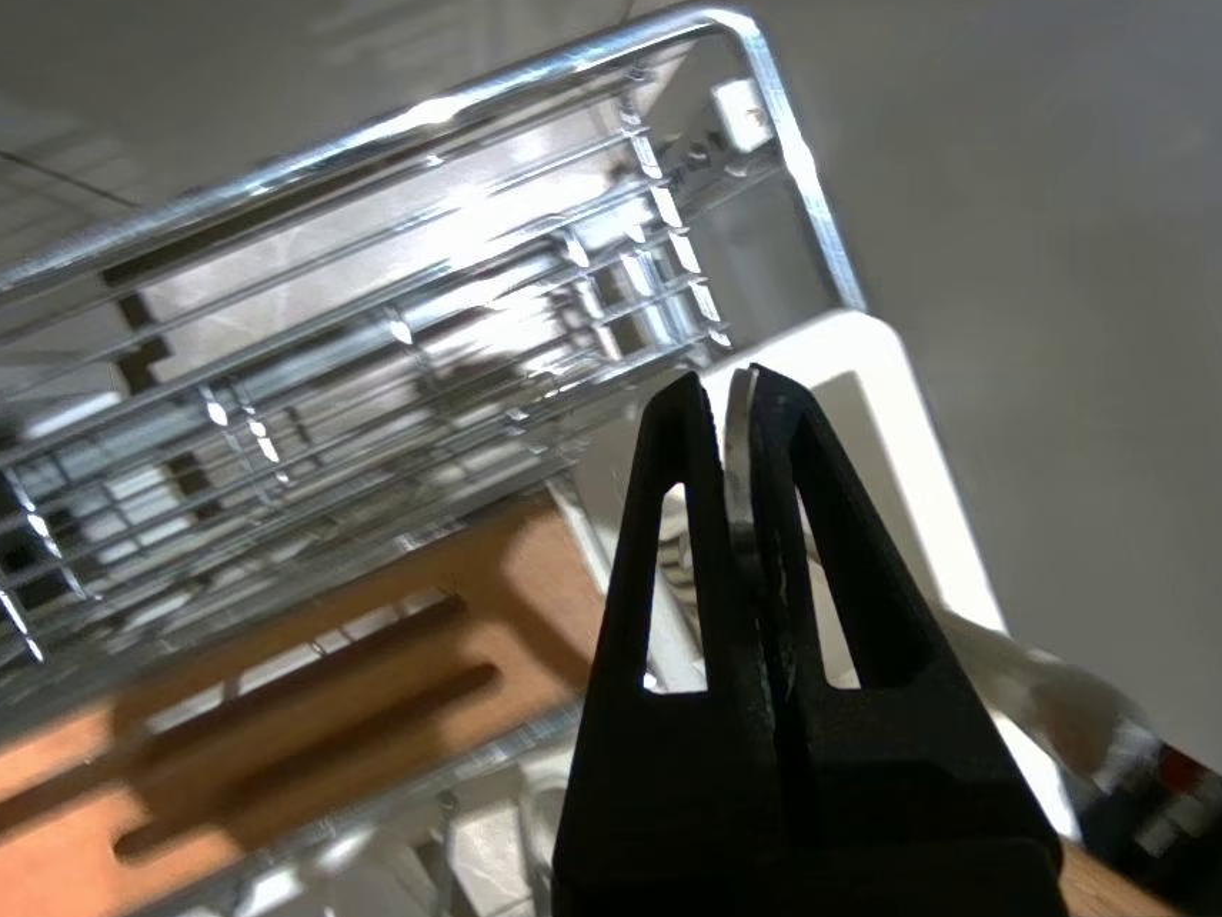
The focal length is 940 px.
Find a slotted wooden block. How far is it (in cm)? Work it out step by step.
Pixel: (93, 816)
Endpoints: (129, 687), (217, 871)
Apparent span = √((217 - 129)² + (871 - 687)²) = 204 px
True span ≈ 4.6 cm
Distance from the camera = focal length × true span / apparent span = 940 × 4.6 / 204 = 21.2 cm
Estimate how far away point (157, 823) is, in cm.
20.7
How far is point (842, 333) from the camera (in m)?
0.220
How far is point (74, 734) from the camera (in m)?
0.204
